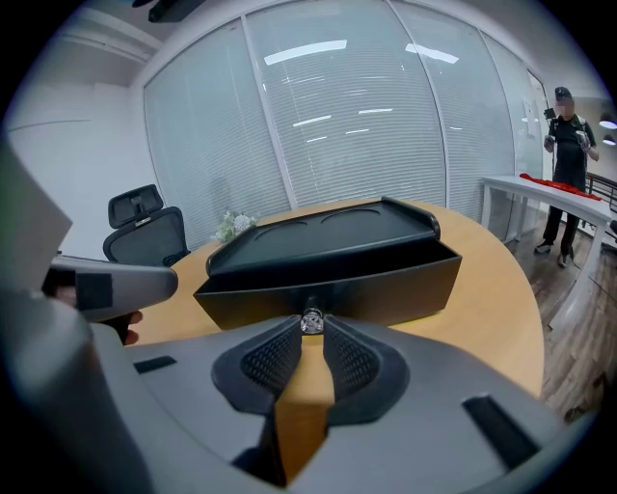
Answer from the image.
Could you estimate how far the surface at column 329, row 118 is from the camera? Depth: 65 cm.
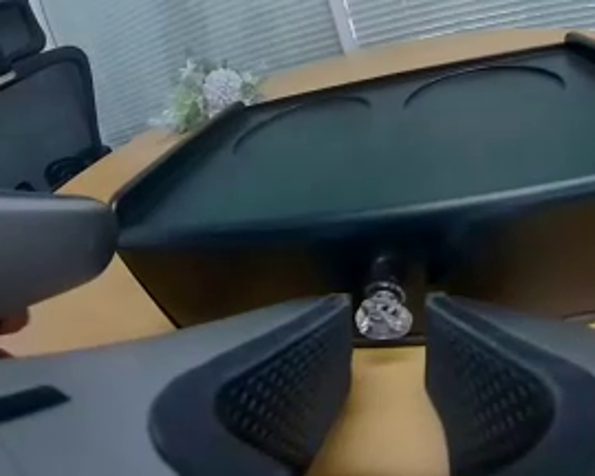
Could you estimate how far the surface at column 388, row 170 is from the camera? Depth: 11 cm.
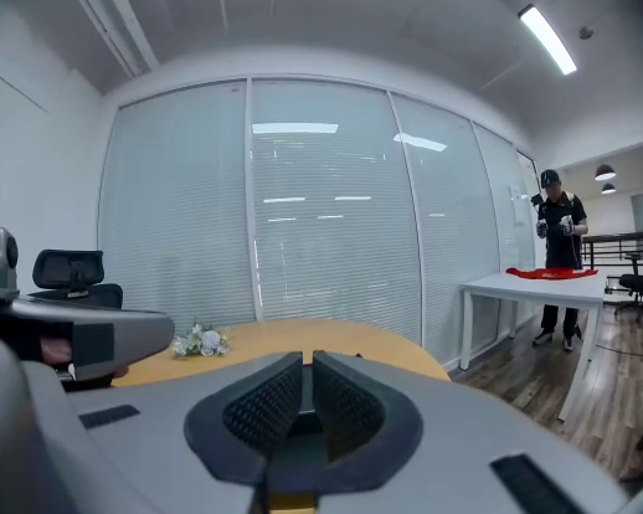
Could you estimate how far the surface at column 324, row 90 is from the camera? Depth: 108 cm.
